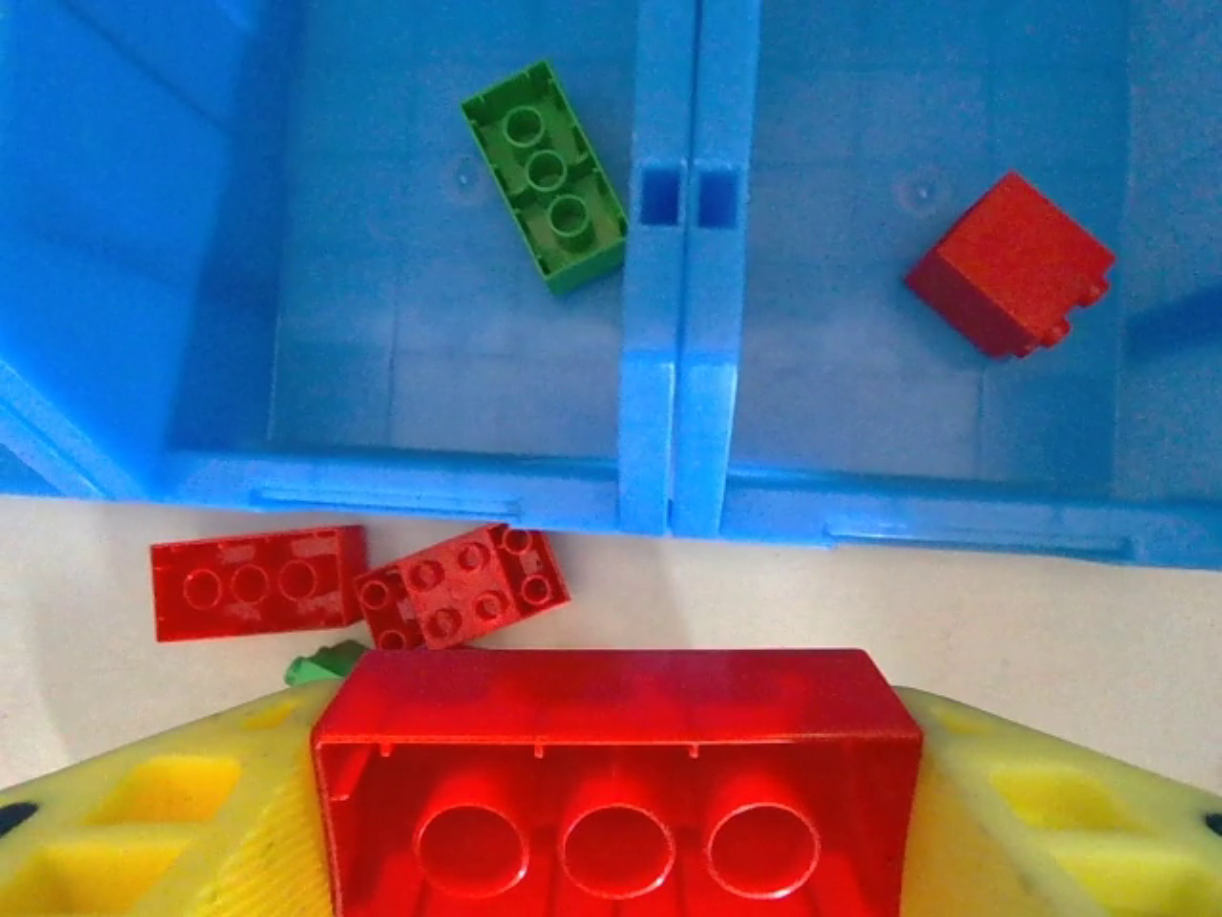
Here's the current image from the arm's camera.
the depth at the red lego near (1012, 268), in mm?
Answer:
210
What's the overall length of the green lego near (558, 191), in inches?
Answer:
2.6
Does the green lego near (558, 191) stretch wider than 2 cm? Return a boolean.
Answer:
true
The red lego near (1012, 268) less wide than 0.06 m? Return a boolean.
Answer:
true
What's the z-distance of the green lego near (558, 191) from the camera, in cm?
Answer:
23.2
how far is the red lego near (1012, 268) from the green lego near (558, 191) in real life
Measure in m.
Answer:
0.135
